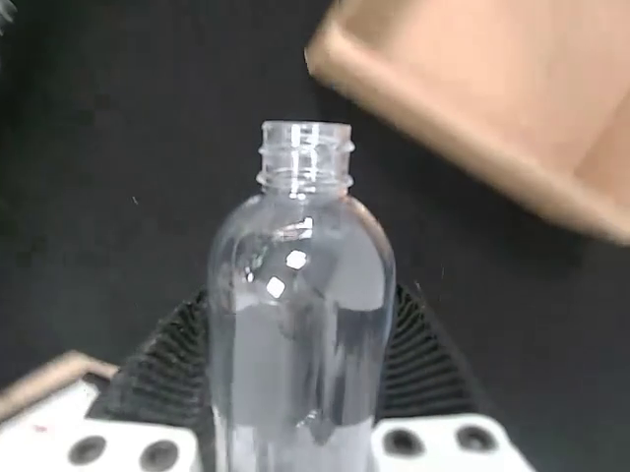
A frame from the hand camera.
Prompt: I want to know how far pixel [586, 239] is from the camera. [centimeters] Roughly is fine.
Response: Approximately 24cm

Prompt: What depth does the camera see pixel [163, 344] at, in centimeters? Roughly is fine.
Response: Approximately 10cm

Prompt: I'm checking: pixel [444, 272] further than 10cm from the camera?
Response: Yes

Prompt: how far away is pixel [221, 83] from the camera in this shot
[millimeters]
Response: Approximately 193mm

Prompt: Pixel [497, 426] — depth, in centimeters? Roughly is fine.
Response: Approximately 8cm

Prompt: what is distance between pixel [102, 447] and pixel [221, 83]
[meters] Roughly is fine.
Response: Approximately 0.15m

